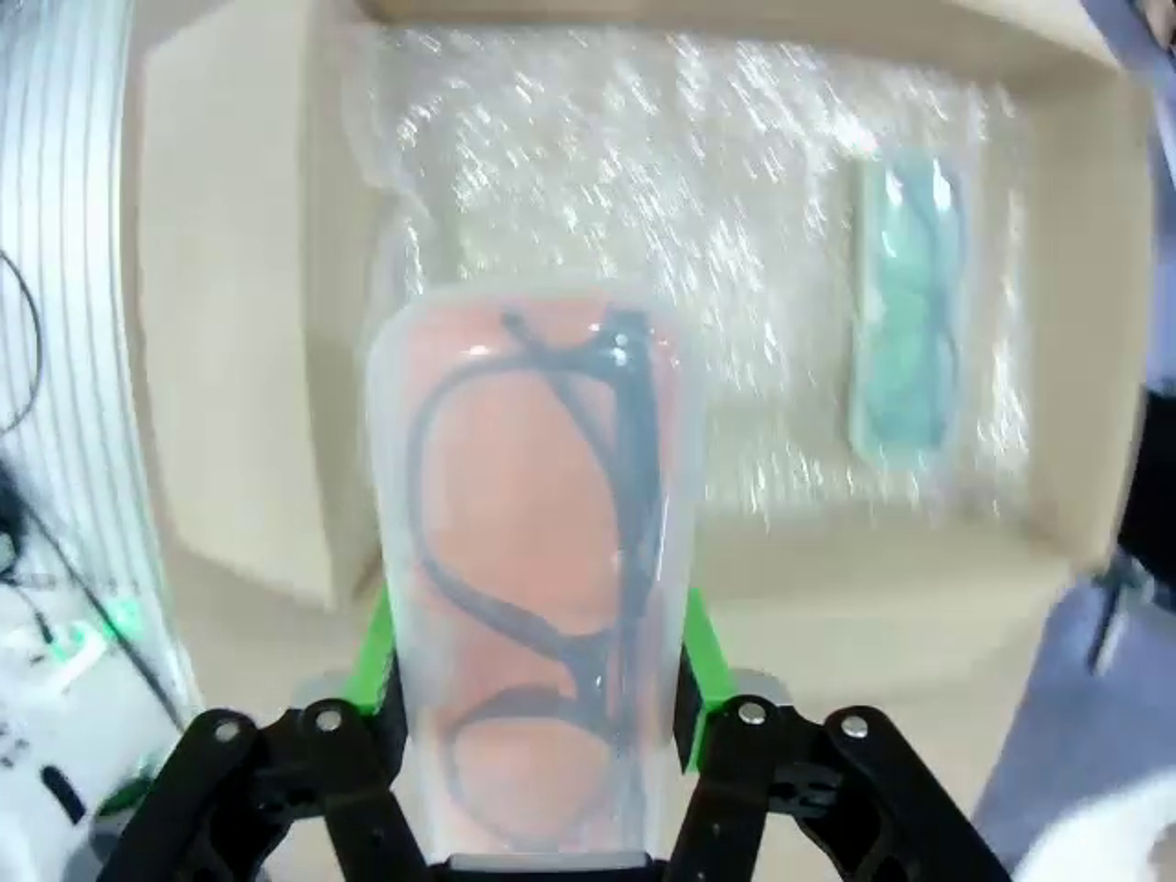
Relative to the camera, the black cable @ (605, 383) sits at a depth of 12 cm.
